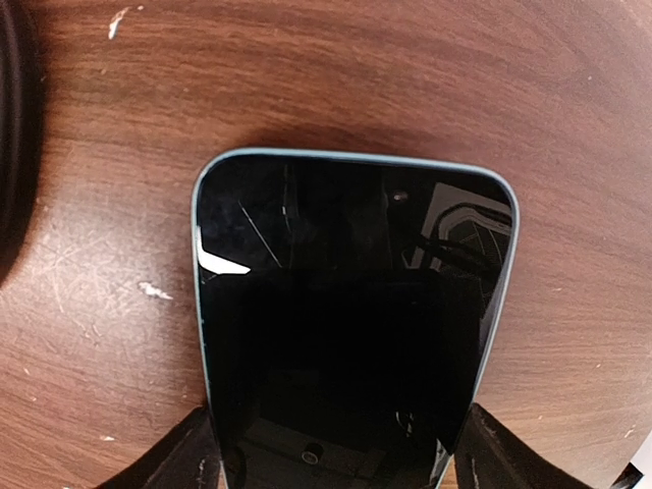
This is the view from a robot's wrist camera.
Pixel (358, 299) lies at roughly 7.8cm from the camera.
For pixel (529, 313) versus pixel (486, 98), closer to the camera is pixel (486, 98).
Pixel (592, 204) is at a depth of 9.9cm.
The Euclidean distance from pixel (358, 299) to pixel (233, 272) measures 2.9cm.
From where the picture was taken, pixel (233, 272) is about 7.6cm away.
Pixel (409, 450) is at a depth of 8.9cm.
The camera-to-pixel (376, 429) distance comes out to 8.7cm.
